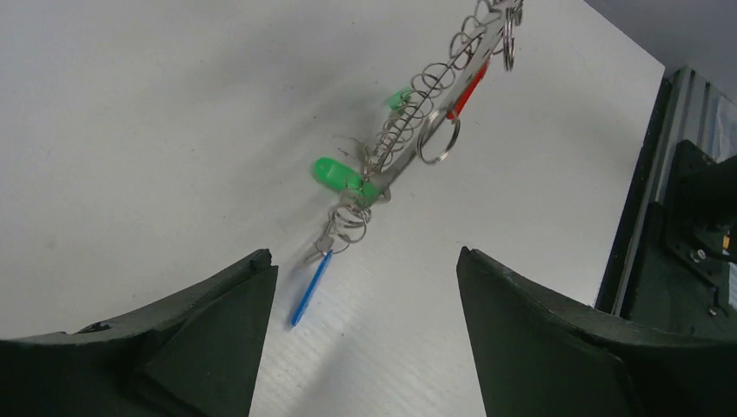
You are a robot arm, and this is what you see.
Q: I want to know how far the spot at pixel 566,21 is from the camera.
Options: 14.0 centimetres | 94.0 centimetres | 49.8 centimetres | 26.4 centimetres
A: 49.8 centimetres
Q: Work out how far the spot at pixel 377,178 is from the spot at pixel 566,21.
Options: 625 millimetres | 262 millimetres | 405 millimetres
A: 405 millimetres
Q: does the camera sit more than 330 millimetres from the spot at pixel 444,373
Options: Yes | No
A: No
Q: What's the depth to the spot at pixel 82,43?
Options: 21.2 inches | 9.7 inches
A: 9.7 inches
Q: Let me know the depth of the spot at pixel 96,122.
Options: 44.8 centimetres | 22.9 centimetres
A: 22.9 centimetres
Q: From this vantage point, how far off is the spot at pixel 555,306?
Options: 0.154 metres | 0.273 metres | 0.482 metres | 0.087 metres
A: 0.087 metres
